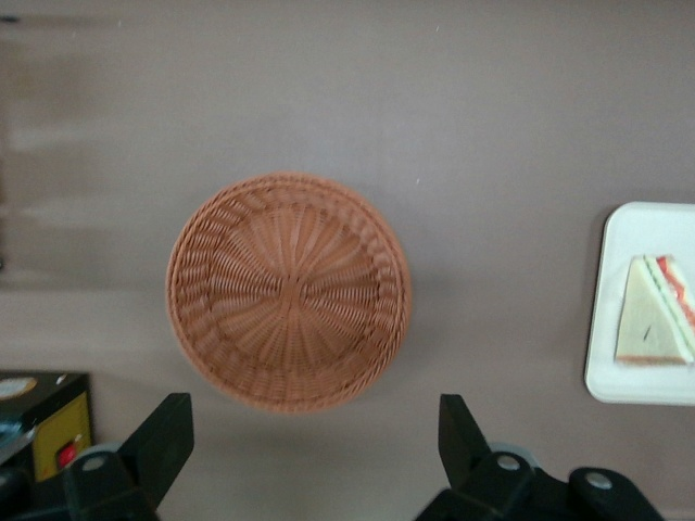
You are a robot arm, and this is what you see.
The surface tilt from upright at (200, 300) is 37°.
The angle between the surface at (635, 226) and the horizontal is 1°.
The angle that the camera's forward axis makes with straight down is 8°.
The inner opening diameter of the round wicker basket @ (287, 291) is 274 mm.
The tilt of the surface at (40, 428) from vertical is 0°.
